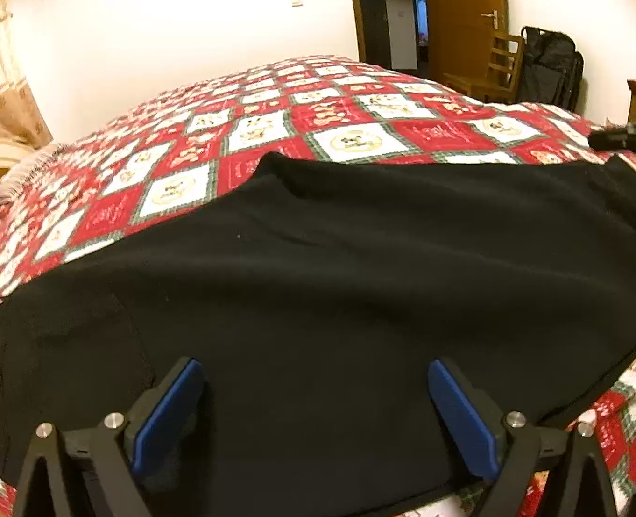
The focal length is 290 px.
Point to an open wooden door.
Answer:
(462, 22)

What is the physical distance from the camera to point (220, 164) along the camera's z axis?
0.266 metres

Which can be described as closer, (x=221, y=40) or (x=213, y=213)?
(x=213, y=213)

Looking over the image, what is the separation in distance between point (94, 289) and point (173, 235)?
0.210ft

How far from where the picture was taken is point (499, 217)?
0.148 m

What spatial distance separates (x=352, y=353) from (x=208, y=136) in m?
0.352

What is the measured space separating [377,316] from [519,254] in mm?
93

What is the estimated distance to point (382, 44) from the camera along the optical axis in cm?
263.2

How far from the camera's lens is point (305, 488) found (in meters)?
0.076

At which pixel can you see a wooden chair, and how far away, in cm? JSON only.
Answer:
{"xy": [495, 73], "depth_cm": 135.4}

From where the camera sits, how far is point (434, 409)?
9.1 cm

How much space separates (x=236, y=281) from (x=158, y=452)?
87 mm

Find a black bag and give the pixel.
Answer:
(551, 68)

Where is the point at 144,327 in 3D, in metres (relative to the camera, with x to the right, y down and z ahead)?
(-0.088, 0.034, 0.123)

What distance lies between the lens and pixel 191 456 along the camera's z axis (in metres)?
0.083

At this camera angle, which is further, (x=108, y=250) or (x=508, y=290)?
(x=108, y=250)

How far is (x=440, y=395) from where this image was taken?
3.44 inches

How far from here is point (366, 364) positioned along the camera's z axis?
0.105m

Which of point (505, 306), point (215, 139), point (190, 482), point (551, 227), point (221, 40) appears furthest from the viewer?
point (221, 40)

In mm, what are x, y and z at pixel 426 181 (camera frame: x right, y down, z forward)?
(70, -51, 173)
